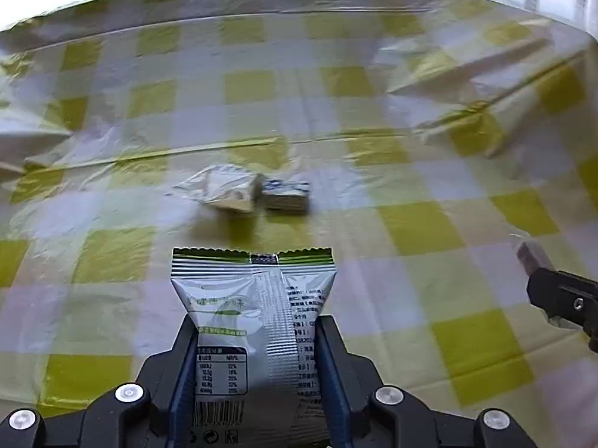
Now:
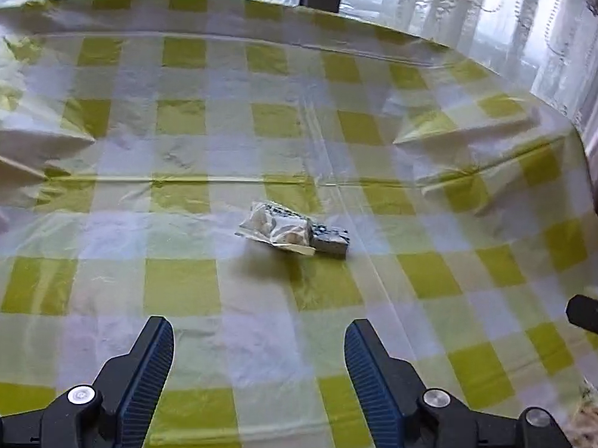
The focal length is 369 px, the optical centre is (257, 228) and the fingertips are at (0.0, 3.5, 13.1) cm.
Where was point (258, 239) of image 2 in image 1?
[200, 201]
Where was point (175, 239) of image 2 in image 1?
[122, 211]
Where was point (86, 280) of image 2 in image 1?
[35, 255]
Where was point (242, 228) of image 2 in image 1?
[183, 191]
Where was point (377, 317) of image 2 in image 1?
[337, 280]
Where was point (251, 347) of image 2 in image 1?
[166, 312]
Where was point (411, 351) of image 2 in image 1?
[373, 321]
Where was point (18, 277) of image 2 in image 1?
out of view
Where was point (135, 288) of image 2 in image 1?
[72, 259]
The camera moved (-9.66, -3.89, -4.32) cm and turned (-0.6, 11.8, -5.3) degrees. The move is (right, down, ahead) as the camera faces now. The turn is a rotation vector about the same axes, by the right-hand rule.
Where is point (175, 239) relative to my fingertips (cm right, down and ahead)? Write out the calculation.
Same point in image 1: (122, 211)
Lens distortion: small
Corrected for the turn = (122, 211) rotated by (0.6, -11.8, 5.3) degrees = (30, 188)
Disparity in x = 30 - 175 = -145 px
Pixels from centre = 30 - 257 = -227 px
Depth = (focal length * move right - pixels from centre * move ahead) / disparity = (369 * (-9.66) - (-227) * (-4.32)) / (-145) = (-3564.54 - 980.64) / (-145) = -4545.18 / (-145) = 31.3 cm
Right of the camera = (x - centre x) * depth / focal length = (175 - 257) * 31.3 / 369 = -7.0 cm
Down from the camera = (y - centre y) * depth / focal length = (239 - 228) * 31.3 / 369 = 0.9 cm
From the fingertips = (right, down, depth) - fingertips = (-7.0, 0.9, 31.3) - (0.0, 3.5, 13.1) = (-7.0, -2.6, 18.2) cm
If I closed now, would that point be between the fingertips? no
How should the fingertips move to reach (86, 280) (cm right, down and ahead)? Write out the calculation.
Same point in image 1: (35, 255)
Lens distortion: too large to triangulate
Depth ~ 25.6 cm
Right of the camera ~ -13.0 cm
Down from the camera ~ 3.9 cm
From the fingertips = (right, down, depth) - fingertips = (-13.0, 3.9, 25.6) - (0.0, 3.5, 13.1) = (-13.0, 0.4, 12.5) cm
If I closed now, would that point be between the fingertips? no
